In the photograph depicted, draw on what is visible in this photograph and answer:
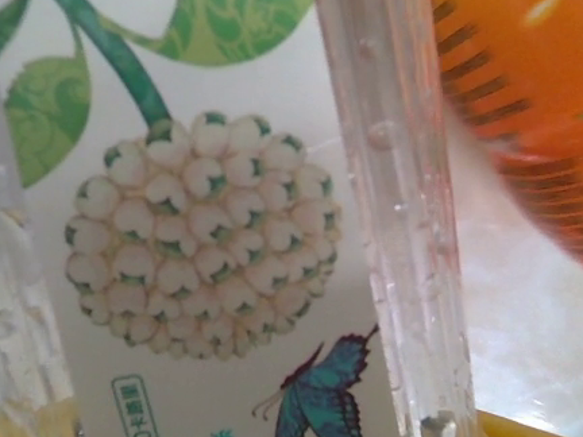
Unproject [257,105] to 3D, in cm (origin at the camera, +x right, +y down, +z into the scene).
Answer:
(-0.3, -1.0, 4.6)

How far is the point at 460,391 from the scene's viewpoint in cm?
12.4

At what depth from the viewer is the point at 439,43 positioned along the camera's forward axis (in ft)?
0.307

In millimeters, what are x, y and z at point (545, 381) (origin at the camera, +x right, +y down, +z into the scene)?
(70, 45, 146)

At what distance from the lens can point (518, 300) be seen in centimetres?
14.2

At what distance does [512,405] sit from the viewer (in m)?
0.146

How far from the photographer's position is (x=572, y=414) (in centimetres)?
14.9

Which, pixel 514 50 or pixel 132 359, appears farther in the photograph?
pixel 514 50

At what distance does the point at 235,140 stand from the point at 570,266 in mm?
126

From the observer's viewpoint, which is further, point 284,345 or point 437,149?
point 437,149

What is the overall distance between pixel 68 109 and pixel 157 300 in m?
0.018

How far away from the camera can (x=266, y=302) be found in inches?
1.91

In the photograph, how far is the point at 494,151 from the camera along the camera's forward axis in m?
0.105

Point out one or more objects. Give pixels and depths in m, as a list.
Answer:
- orange-labelled bottle [578,85]: 0.083 m
- butterfly [321,403]: 0.051 m

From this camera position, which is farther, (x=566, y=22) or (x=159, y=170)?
(x=566, y=22)

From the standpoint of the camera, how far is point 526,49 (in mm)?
84

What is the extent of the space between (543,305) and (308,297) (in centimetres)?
11.6

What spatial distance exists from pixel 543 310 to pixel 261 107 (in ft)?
0.410
